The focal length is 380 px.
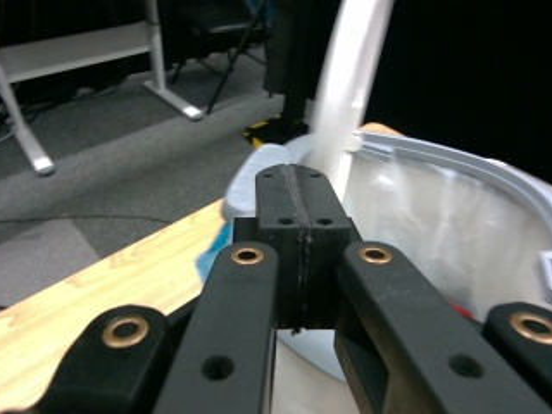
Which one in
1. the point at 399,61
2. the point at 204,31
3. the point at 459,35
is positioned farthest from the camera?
the point at 204,31

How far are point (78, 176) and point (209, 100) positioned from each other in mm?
886

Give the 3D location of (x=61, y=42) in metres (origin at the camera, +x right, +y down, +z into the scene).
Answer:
(-1.008, -0.772, 1.706)

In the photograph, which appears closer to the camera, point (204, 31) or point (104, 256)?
point (104, 256)

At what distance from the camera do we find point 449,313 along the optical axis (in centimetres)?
6.3

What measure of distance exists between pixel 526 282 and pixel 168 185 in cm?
149.3

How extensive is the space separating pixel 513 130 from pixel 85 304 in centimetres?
116.1

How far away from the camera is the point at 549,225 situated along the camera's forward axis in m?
0.224

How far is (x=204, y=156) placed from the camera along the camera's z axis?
5.845 ft

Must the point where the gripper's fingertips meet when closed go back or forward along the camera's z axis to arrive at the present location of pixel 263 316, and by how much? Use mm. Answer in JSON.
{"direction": "back", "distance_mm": 51}

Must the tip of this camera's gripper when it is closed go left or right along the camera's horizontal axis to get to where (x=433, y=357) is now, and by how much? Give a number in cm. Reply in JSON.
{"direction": "right", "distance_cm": 1.7}

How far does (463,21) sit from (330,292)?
4.384ft

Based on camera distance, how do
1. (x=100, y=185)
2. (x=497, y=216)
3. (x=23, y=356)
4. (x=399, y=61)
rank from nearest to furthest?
(x=497, y=216), (x=23, y=356), (x=399, y=61), (x=100, y=185)

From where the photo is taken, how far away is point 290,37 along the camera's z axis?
1.642 m

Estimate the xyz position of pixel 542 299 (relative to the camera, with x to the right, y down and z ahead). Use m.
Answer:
(0.144, 0.050, 0.207)

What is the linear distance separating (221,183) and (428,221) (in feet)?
4.576

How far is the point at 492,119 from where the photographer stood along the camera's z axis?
1.133 metres

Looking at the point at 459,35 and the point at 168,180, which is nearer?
the point at 459,35

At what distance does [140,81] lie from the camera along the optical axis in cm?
225.2

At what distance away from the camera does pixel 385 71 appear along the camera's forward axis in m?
1.464

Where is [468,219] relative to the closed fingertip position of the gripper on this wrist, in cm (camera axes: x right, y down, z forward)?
(13.5, 0.7, 16.7)

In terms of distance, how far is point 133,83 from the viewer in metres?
2.233

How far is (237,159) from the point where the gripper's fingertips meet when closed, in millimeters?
1700

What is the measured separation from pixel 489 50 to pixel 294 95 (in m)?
0.865

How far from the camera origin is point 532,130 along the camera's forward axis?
1.036 meters

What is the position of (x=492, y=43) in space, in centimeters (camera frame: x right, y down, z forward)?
(62.0, -46.8, 109.1)
